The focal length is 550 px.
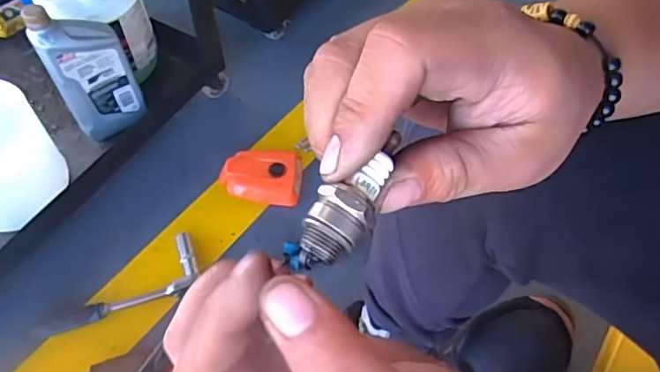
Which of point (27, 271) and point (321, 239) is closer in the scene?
point (321, 239)

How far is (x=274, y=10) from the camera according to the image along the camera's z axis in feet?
3.321

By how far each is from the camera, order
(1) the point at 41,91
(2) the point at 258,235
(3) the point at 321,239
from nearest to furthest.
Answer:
(3) the point at 321,239 < (2) the point at 258,235 < (1) the point at 41,91

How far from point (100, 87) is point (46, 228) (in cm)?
22.1

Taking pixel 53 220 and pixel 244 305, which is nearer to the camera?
pixel 244 305

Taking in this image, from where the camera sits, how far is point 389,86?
160mm

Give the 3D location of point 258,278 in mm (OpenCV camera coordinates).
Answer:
(-23, 30, 177)

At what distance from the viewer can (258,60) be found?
1.078 m

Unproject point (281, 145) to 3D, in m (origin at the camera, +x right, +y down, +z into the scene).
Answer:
(-0.086, -0.072, 0.974)

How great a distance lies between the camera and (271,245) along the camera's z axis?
0.869m

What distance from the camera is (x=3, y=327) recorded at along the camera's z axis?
78.4 cm

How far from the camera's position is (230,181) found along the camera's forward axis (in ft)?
2.927

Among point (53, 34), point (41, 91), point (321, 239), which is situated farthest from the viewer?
point (41, 91)

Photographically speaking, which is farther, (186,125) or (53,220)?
(186,125)

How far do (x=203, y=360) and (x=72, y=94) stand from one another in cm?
73.7

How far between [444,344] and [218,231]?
384 mm

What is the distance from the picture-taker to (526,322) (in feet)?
1.997

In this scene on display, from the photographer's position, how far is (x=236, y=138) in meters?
0.997

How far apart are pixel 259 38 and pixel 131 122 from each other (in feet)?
1.083

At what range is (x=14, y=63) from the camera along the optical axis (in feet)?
3.294

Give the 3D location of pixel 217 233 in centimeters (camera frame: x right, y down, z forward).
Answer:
(-17.5, 7.4, 85.8)

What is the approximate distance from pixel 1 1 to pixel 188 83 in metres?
0.387

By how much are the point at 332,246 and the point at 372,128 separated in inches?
1.48
